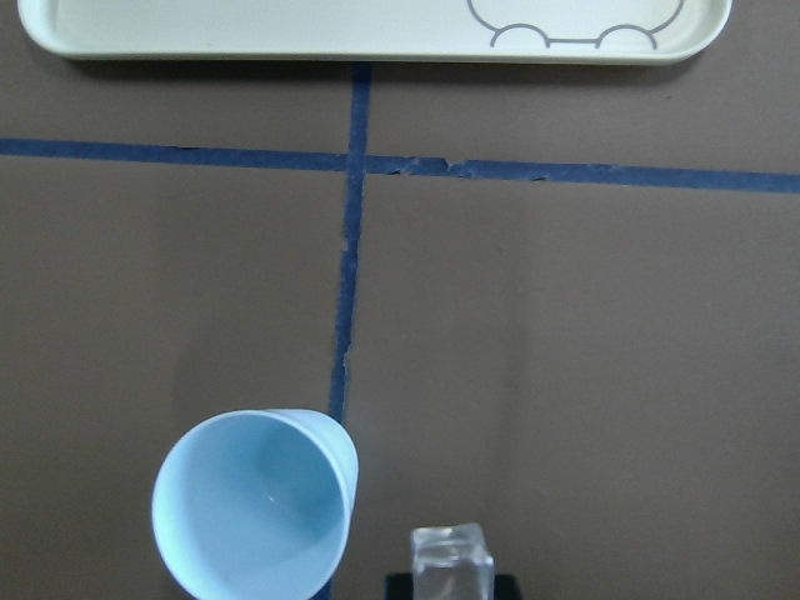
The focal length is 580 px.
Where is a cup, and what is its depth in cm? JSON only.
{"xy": [254, 494], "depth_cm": 29.1}
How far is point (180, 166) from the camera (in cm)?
31.7
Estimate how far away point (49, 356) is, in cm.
31.7
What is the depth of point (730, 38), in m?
0.297
